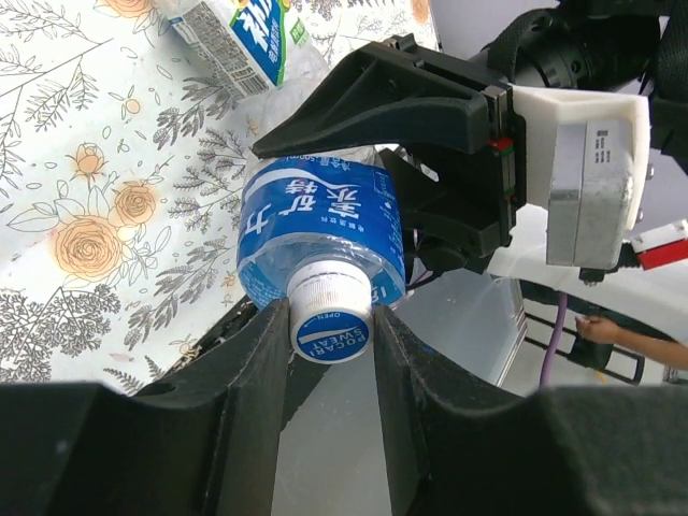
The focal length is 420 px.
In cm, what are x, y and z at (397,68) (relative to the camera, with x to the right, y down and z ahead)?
(2.9, -9.1, 19.8)

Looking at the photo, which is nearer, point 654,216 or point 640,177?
point 640,177

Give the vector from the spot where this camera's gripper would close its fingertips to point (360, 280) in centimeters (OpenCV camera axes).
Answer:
(1.0, -1.1, 0.4)

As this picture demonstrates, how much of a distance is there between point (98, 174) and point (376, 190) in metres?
0.187

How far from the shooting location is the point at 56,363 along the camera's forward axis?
26.1 centimetres

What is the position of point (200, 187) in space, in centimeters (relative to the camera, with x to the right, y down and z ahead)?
(-10.3, -5.7, 32.1)

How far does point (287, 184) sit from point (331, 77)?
0.079 meters

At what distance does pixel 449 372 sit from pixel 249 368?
0.136ft

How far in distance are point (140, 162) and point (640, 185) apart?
11.02 inches

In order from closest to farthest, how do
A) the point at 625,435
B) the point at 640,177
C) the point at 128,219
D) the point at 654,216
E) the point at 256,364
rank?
1. the point at 625,435
2. the point at 256,364
3. the point at 640,177
4. the point at 128,219
5. the point at 654,216

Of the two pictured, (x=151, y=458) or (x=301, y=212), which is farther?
(x=301, y=212)

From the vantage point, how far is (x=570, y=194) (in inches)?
5.32

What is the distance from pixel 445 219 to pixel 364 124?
64 millimetres

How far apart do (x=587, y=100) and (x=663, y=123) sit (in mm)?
89

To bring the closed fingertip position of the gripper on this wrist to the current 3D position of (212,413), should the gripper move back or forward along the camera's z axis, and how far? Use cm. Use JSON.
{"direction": "back", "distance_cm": 9.0}

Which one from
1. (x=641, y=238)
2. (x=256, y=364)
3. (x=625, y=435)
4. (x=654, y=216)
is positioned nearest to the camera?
(x=625, y=435)

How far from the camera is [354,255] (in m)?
0.162

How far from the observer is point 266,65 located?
278mm

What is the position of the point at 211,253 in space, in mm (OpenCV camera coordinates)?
(-99, -7, 335)

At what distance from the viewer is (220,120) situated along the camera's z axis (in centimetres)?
32.7

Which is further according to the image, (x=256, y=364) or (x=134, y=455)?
(x=256, y=364)

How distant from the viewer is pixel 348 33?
16.68 inches

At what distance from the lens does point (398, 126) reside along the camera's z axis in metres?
0.187

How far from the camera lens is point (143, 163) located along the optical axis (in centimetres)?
28.8

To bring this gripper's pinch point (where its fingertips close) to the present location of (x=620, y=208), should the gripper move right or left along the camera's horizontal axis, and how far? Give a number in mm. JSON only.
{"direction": "right", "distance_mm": 91}

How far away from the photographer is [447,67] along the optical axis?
0.191 meters

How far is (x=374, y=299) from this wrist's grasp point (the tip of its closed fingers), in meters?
0.030
